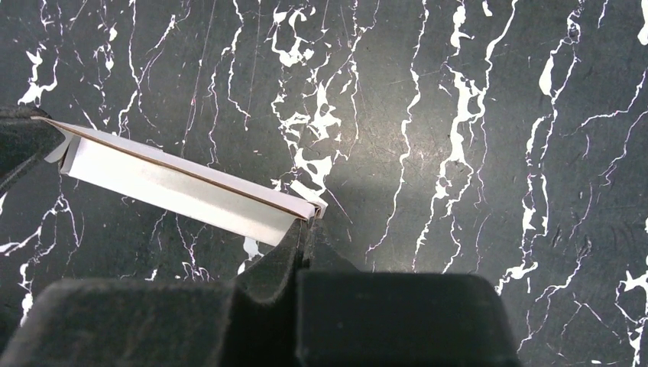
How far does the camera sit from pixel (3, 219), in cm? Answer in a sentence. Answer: The camera is separated from pixel (3, 219) by 25.1 centimetres.
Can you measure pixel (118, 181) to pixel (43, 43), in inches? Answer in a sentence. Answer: A straight line from pixel (118, 181) to pixel (43, 43) would be 6.8 inches long.
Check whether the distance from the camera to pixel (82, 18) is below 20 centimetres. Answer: no
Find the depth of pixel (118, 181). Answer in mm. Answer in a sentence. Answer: The depth of pixel (118, 181) is 159 millimetres.
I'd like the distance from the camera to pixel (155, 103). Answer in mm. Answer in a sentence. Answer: The camera sees pixel (155, 103) at a depth of 243 millimetres.
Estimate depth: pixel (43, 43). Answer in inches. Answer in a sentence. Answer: The camera is separated from pixel (43, 43) by 9.6 inches.
